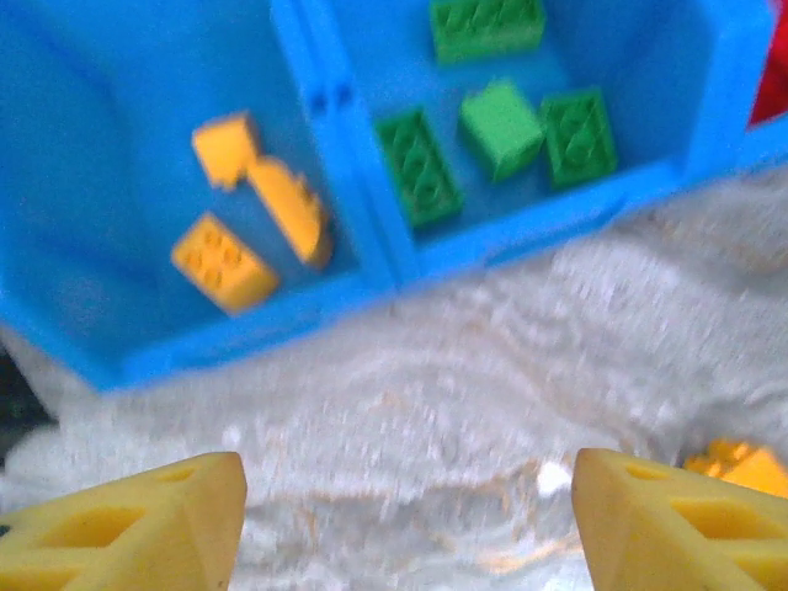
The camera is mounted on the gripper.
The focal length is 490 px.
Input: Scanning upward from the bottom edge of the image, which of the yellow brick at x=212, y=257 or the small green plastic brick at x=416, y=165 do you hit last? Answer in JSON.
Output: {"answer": "the small green plastic brick"}
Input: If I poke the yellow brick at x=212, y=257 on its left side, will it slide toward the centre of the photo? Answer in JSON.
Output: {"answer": "yes"}
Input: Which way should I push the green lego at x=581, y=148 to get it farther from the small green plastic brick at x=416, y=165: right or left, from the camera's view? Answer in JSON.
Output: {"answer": "right"}
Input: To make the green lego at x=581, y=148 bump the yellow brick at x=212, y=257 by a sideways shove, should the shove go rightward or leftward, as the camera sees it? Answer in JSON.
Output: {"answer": "leftward"}
